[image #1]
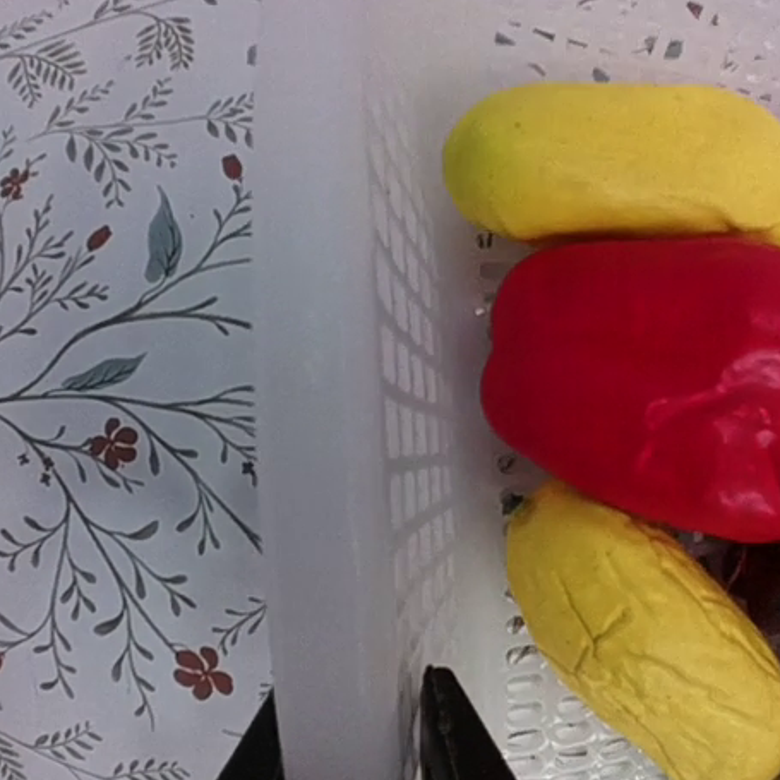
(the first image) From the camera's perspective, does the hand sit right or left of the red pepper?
Left

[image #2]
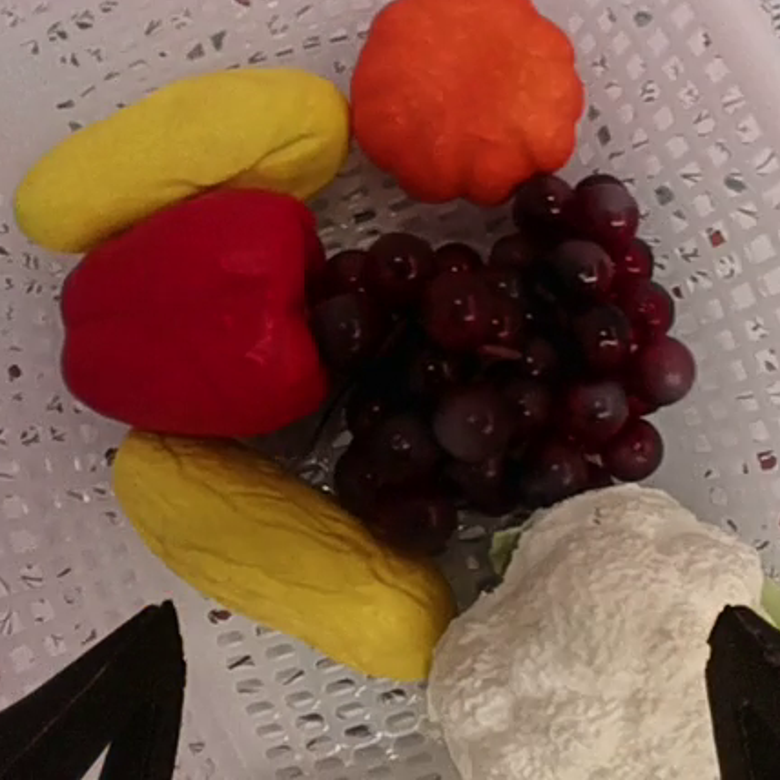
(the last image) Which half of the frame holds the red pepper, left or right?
Left

